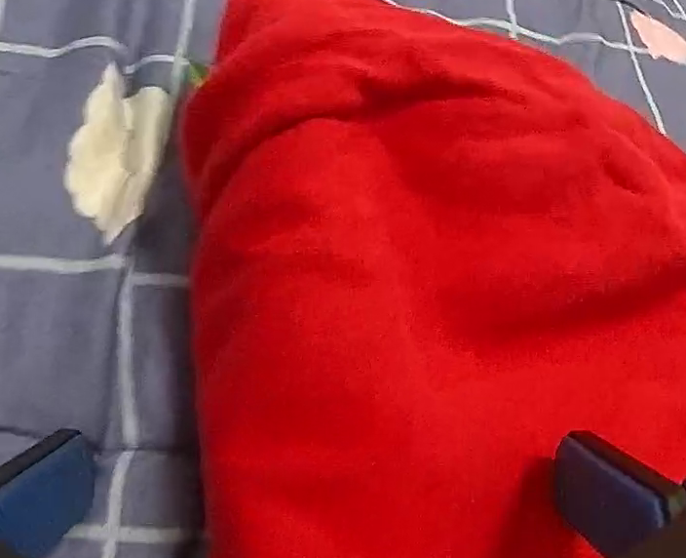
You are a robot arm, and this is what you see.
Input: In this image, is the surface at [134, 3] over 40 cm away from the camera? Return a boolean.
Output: False
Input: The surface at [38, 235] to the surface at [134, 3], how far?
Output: Roughly 9.0 cm.
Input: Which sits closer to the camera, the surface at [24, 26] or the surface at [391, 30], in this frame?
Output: The surface at [391, 30].
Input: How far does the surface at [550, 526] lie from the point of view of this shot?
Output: Roughly 13.4 cm.
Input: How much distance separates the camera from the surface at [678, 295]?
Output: Roughly 16.7 cm.
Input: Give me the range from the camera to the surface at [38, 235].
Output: Roughly 16.1 cm.
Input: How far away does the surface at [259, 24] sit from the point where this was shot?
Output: Roughly 15.7 cm.
